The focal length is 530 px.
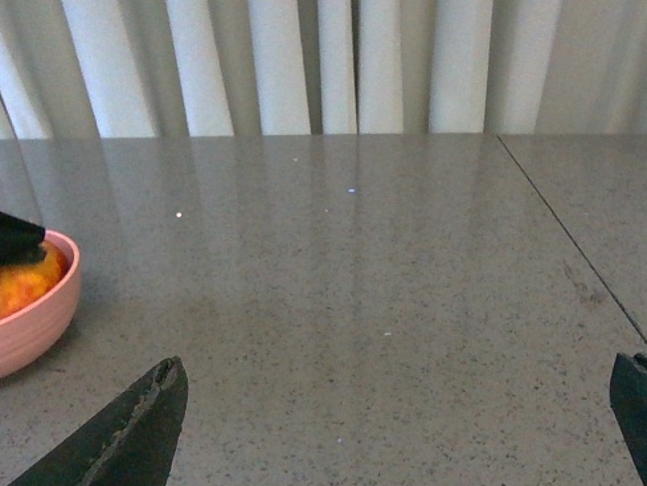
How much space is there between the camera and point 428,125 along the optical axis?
0.749 meters

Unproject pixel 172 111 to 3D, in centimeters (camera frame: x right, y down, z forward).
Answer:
(-20.9, -18.2, 74.0)

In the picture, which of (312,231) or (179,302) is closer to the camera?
(179,302)

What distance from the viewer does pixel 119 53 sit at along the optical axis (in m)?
0.678

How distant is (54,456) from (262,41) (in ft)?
2.170

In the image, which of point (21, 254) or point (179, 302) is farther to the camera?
point (179, 302)

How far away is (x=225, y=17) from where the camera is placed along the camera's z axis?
670 mm

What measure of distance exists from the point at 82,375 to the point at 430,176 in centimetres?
40.4

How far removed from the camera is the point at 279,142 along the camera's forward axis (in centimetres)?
69.1

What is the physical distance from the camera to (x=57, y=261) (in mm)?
353

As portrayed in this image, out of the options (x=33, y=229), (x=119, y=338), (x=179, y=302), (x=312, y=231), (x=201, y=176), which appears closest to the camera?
(x=33, y=229)

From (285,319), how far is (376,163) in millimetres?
305

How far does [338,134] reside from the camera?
71.1cm

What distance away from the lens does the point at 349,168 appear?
2.017ft

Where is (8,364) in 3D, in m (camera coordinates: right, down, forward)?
(-0.178, 0.069, 0.300)

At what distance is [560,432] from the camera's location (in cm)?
27.9

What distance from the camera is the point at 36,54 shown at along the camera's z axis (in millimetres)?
702

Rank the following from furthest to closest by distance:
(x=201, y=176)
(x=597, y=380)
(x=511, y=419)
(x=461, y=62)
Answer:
(x=461, y=62) → (x=201, y=176) → (x=597, y=380) → (x=511, y=419)

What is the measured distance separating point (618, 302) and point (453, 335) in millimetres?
134

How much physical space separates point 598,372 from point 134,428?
1.033 ft

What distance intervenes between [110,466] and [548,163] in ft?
2.057

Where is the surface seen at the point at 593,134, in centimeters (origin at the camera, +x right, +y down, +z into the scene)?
(38.5, -15.5, 73.8)

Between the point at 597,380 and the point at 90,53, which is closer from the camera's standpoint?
the point at 597,380
